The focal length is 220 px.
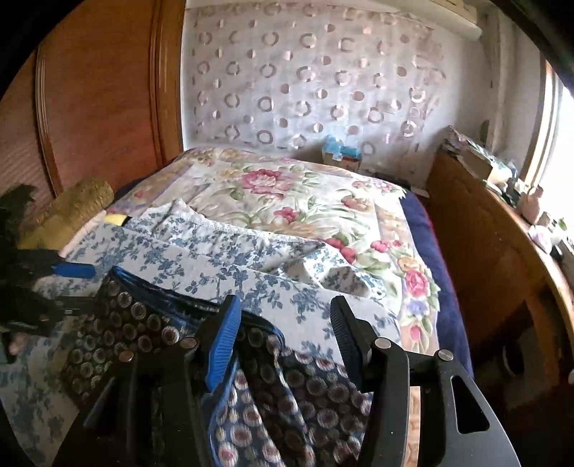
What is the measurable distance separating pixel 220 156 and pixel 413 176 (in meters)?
1.723

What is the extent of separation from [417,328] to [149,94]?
5.359ft

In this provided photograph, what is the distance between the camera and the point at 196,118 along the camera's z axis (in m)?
1.936

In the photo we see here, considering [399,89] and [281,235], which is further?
[399,89]

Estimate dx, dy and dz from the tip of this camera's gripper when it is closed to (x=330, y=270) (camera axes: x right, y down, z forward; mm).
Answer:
(129, 36, 534)

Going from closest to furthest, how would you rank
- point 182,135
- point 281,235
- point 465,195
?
point 281,235 < point 465,195 < point 182,135

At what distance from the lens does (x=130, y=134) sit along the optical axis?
879 mm

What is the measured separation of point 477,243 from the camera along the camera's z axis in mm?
1064

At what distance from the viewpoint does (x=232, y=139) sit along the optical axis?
2.028 m

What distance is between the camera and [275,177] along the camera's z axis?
3.896ft

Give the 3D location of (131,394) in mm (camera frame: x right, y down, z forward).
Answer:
(-50, 48, 48)

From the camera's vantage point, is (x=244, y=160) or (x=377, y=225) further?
(x=244, y=160)

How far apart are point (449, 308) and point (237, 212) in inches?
35.99

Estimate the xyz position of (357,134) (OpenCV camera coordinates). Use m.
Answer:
(0.626, -0.991, 1.773)

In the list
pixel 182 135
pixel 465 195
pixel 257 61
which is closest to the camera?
pixel 465 195

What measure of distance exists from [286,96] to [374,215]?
139.8 centimetres

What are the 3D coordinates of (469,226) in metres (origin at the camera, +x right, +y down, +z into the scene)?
(1.241, -0.133, 1.167)

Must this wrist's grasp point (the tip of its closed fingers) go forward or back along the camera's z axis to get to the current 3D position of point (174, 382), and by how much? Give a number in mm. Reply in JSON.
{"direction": "back", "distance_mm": 72}

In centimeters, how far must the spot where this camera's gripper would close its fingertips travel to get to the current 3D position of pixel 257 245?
62.4

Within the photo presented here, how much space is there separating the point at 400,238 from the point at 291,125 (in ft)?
4.859

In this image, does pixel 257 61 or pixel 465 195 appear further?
pixel 257 61

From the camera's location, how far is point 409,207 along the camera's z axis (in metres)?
1.136

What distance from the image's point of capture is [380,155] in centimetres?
182.2

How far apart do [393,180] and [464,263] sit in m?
0.999

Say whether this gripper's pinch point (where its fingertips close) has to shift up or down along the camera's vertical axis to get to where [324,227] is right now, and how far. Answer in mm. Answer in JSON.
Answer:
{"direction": "up", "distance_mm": 109}

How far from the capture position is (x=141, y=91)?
81.0 centimetres

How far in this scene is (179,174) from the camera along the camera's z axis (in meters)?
1.087
